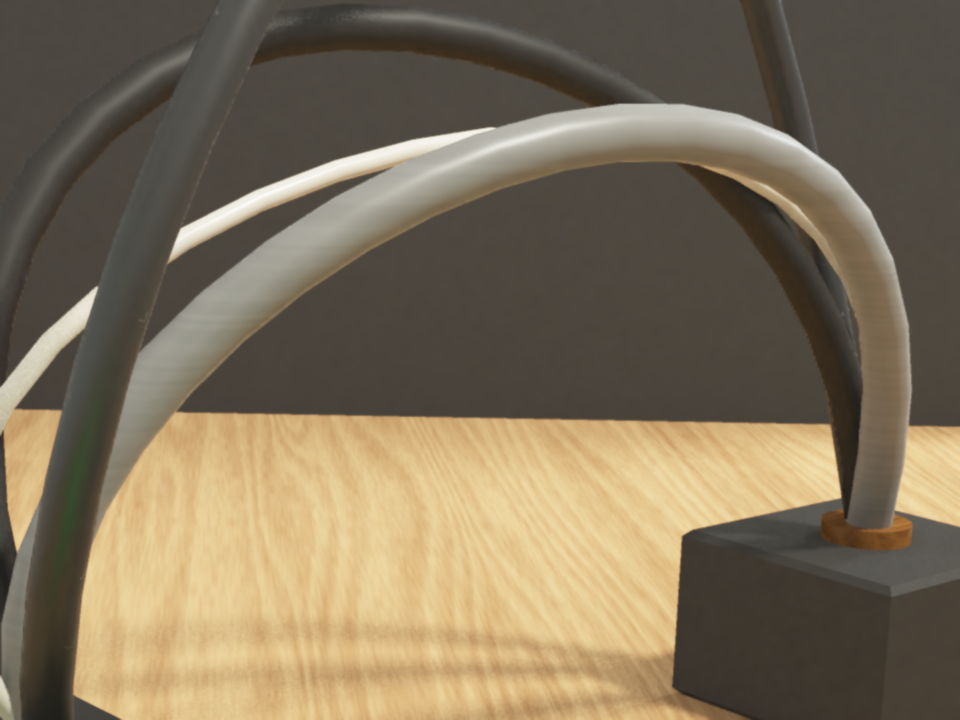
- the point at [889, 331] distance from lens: 534 mm.
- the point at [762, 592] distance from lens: 570 mm.
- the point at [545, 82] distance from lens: 506 mm.
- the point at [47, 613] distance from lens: 377 mm.
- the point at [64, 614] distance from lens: 378 mm.
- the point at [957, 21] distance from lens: 957 mm.
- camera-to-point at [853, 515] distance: 580 mm.
